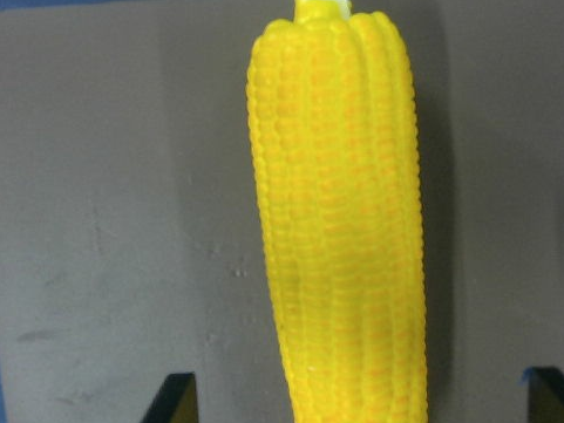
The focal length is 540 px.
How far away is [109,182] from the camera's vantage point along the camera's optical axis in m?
0.194

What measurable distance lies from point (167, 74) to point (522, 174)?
13.0 centimetres

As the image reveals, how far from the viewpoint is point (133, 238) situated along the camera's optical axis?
197mm

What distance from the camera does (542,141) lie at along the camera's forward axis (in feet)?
0.615

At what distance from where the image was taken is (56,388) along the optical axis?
0.206 meters

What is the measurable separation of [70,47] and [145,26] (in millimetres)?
26

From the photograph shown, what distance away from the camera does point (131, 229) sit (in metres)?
0.196

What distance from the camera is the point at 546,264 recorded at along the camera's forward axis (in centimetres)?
19.5

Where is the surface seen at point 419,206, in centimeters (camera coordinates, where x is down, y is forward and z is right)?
(-0.1, 15.8, 4.0)

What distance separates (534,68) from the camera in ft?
0.602

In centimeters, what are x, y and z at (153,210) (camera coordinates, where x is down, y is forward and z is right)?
(-0.1, 19.5, -4.5)

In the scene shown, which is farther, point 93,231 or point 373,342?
point 93,231

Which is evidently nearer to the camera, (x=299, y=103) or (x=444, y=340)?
(x=299, y=103)

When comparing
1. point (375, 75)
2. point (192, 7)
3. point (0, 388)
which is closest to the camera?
point (375, 75)

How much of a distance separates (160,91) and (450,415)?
159 mm

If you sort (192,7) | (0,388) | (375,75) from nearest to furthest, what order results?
(375,75) < (192,7) < (0,388)

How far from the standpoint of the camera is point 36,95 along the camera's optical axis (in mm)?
189

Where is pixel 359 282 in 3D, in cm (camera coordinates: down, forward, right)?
(2.0, 15.0, 2.1)

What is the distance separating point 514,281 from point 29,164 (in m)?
0.177

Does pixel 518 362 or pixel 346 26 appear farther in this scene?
pixel 518 362

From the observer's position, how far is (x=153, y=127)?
190 millimetres

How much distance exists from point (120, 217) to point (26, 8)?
0.077 meters
